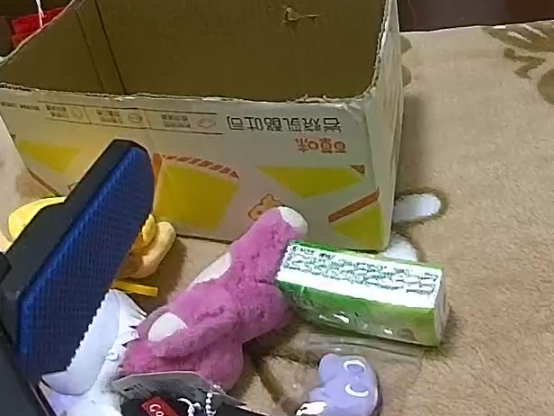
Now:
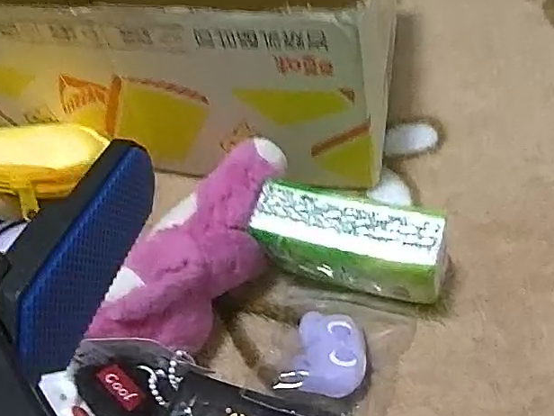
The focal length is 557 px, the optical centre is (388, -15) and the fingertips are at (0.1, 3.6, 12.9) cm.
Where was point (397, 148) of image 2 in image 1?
[405, 215]
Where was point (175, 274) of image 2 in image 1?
[213, 318]
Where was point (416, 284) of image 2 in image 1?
[420, 326]
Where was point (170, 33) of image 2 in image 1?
[206, 119]
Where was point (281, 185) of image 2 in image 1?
[302, 245]
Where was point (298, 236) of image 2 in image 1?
[317, 286]
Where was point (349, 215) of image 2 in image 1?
[361, 269]
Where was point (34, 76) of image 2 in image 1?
[79, 152]
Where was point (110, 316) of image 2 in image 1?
[155, 353]
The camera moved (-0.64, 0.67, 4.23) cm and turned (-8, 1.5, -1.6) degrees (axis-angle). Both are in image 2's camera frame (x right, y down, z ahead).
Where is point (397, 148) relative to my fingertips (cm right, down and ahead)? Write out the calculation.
Same point in image 1: (405, 215)
Lens distortion: too large to triangulate
Depth ≈ 29.1 cm
Right of the camera ≈ 0.5 cm
Down from the camera ≈ 8.8 cm
From the fingertips = (right, down, depth) − fingertips = (0.5, 8.8, 29.1) − (0.1, 3.6, 12.9) = (0.4, 5.2, 16.2) cm
Between the fingers? no
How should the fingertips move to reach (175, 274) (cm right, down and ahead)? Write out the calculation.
Same point in image 1: (213, 318)
Lens distortion: too large to triangulate
Depth ≈ 17.2 cm
Right of the camera ≈ -7.7 cm
Down from the camera ≈ 10.5 cm
From the fingertips = (right, down, depth) − fingertips = (-7.7, 10.5, 17.2) − (0.1, 3.6, 12.9) = (-7.8, 6.9, 4.3) cm
Between the fingers? no
